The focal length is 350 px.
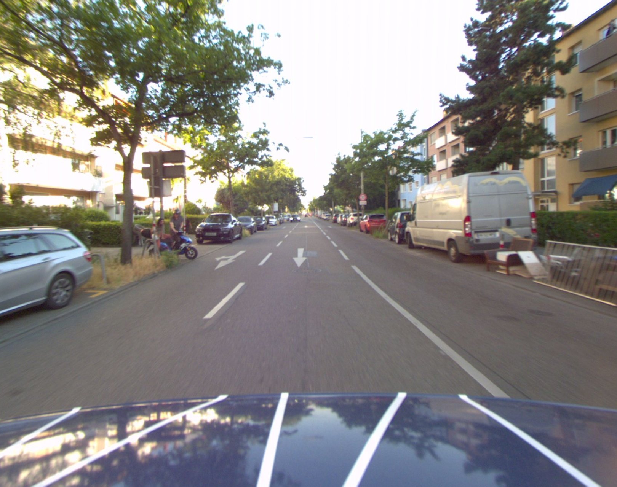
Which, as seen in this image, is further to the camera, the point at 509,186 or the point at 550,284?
the point at 509,186

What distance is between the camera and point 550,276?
7.85m

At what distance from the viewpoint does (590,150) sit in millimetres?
20511

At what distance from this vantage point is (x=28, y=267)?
5411 millimetres

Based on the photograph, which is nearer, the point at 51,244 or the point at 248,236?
the point at 51,244

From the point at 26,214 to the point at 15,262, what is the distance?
21.9 ft

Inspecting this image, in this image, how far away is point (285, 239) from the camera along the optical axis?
21.1m

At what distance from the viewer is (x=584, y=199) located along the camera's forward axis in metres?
21.3

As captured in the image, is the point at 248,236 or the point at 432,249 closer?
the point at 432,249

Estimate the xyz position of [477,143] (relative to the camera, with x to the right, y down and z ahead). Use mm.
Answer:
(10175, -6104, 21389)

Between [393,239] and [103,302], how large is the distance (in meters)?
13.0

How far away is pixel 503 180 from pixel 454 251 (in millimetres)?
2470

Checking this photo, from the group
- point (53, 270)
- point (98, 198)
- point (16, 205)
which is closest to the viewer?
point (53, 270)

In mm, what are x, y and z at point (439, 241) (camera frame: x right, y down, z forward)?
(4323, -106, 11917)

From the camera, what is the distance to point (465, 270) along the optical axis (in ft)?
34.6

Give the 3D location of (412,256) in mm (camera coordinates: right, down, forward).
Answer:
(3946, 468, 13723)

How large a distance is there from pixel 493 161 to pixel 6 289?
1958 cm

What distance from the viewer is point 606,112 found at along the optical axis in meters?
18.3

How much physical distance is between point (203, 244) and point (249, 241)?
9.28ft

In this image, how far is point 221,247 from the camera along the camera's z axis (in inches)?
705

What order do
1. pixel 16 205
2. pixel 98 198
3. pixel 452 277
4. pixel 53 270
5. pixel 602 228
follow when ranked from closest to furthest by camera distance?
pixel 53 270, pixel 452 277, pixel 602 228, pixel 16 205, pixel 98 198

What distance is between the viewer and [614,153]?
17994 millimetres

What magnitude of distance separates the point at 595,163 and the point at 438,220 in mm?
13539
